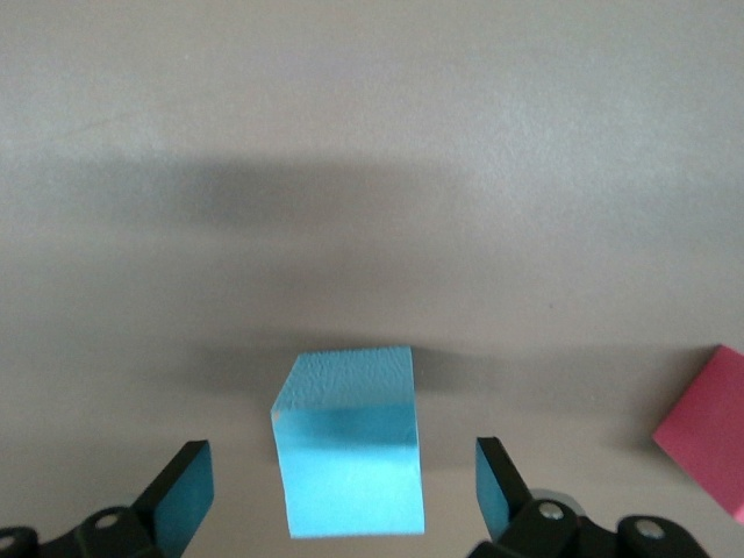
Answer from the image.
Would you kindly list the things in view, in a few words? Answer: Two blocks, gripper fingers, a plain grey surface
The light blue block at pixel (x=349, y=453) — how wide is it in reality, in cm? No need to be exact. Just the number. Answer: 6
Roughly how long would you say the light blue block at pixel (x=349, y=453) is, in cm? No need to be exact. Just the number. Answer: 8
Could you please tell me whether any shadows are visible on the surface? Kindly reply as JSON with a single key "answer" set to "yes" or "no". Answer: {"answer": "yes"}
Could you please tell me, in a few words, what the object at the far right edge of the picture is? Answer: A pinkish-red block
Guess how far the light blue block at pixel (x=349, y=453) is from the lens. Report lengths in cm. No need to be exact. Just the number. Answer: 17
